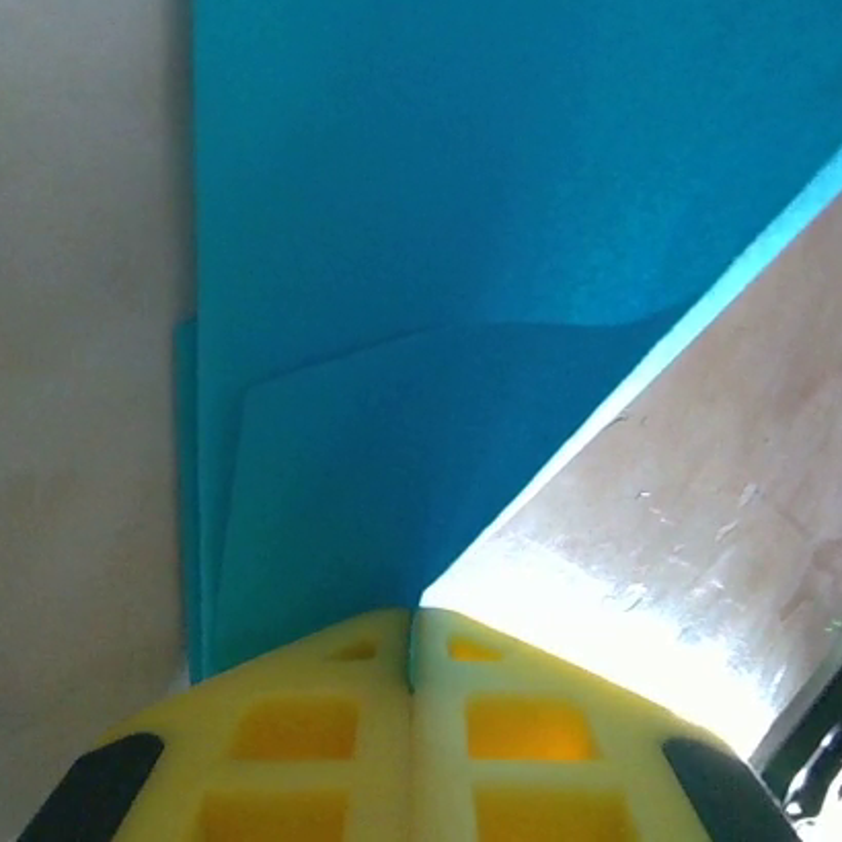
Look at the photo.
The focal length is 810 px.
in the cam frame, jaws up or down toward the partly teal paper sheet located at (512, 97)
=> Up
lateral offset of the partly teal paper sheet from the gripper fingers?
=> Right 0.4 inches
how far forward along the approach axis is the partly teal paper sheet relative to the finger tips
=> 0.4 inches
